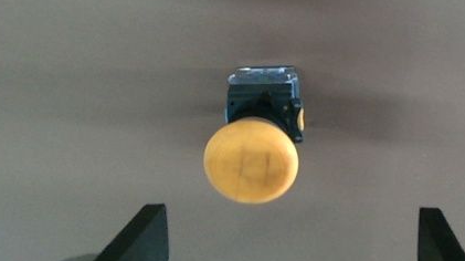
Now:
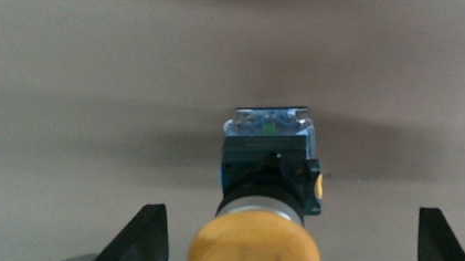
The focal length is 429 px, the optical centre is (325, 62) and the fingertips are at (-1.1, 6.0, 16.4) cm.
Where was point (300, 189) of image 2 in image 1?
[287, 121]
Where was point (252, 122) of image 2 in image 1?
[250, 76]
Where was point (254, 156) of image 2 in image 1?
[251, 96]
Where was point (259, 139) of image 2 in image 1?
[255, 86]
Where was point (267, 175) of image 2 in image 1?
[261, 106]
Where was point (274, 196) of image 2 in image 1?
[266, 117]
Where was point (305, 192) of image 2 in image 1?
[290, 124]
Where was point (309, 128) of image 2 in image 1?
[294, 79]
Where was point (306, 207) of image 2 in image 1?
[291, 134]
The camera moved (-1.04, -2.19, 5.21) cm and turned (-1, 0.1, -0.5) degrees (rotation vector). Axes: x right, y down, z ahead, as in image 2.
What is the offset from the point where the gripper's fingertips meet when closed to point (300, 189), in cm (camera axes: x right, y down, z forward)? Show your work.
Match in image 1: (287, 121)
Lens distortion: small
Corrected for the turn = (287, 121) rotated by (1, -0.1, 0.5) degrees = (286, 113)
Shift in y = 113 - 189 = -76 px
Pixels from centre = 113 - 62 = 51 px
Depth = (focal length * move down - pixels from centre * move ahead) / shift = (429 * (-2.19) - 51 * 5.21) / (-76) = (-939.51 - 265.71) / (-76) = -1205.22 / (-76) = 15.9 cm
Right of the camera = (x - centre x) * depth / focal length = (300 - 325) * 15.9 / 429 = -0.9 cm
Down from the camera = (y - centre y) * depth / focal length = (189 - 62) * 15.9 / 429 = 4.7 cm
Offset = (right, down, depth) - fingertips = (-0.9, 4.7, 15.9) - (-1.1, 6.0, 16.4) = (0.2, -1.3, -0.5) cm
Is that point where the fingertips would close? maybe
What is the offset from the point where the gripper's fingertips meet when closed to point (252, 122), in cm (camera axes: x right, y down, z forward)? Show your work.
Match in image 1: (250, 76)
Lens distortion: small
Corrected for the turn = (250, 76) rotated by (1, -0.1, 0.5) degrees = (249, 68)
Shift in y = 68 - 122 = -54 px
Pixels from centre = 68 - 62 = 6 px
Depth = (focal length * move down - pixels from centre * move ahead) / shift = (429 * (-2.19) - 6 * 5.21) / (-54) = (-939.51 - 31.26) / (-54) = -970.77 / (-54) = 18.0 cm
Right of the camera = (x - centre x) * depth / focal length = (252 - 325) * 18.0 / 429 = -3.1 cm
Down from the camera = (y - centre y) * depth / focal length = (122 - 62) * 18.0 / 429 = 2.5 cm
Offset = (right, down, depth) - fingertips = (-3.1, 2.5, 18.0) - (-1.1, 6.0, 16.4) = (-2.0, -3.5, 1.6) cm
Is that point where the fingertips would close? no
